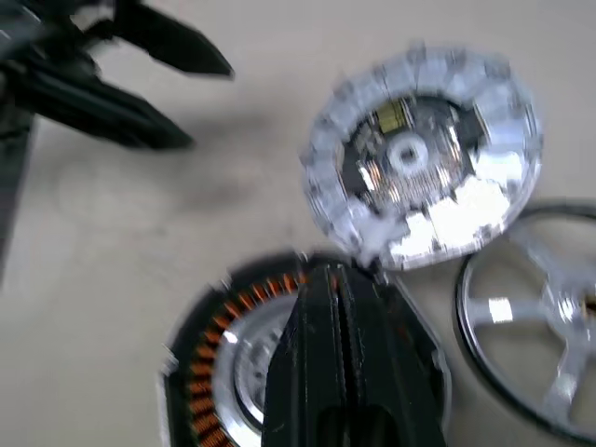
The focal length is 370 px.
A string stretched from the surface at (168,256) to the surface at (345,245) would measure 11 centimeters.
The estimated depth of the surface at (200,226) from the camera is 21 centimeters.
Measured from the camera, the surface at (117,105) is 15 centimeters away.
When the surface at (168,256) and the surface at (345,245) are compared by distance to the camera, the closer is the surface at (345,245).
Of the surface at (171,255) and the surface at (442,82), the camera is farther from the surface at (171,255).
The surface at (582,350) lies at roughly 12 centimeters from the camera.
